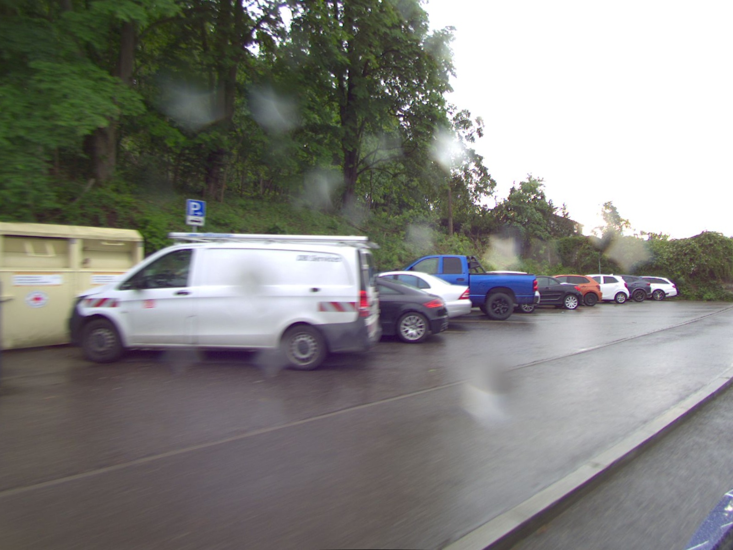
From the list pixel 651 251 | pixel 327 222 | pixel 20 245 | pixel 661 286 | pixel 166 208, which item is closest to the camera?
pixel 20 245

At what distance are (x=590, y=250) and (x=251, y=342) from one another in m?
31.7

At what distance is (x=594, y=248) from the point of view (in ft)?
108

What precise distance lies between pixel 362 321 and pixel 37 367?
19.4 feet

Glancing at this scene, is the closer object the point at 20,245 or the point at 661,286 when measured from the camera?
the point at 20,245

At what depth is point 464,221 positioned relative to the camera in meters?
41.2

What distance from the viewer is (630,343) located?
9.32m

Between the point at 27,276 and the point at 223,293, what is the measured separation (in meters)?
3.93

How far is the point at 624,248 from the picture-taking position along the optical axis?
104ft

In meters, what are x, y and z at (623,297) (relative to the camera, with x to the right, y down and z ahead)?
(13.38, 1.14, 23.43)

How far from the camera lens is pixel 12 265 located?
8.11 metres

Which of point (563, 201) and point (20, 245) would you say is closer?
point (20, 245)

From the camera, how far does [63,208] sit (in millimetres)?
11679

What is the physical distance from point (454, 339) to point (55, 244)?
7.95 metres

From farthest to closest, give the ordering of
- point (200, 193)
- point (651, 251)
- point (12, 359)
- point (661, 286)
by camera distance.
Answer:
1. point (651, 251)
2. point (661, 286)
3. point (200, 193)
4. point (12, 359)

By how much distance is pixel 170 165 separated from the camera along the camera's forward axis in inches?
719

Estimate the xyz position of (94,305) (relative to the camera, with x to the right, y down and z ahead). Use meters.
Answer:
(-4.17, 0.45, 7.07)

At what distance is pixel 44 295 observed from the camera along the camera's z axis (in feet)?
26.9

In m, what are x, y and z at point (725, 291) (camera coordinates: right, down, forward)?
(23.11, 1.02, 28.76)

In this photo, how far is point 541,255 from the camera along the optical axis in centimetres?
3772

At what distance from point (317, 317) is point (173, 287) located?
225cm

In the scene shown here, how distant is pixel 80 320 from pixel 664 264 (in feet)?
113

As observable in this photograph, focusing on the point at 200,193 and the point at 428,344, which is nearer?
the point at 428,344
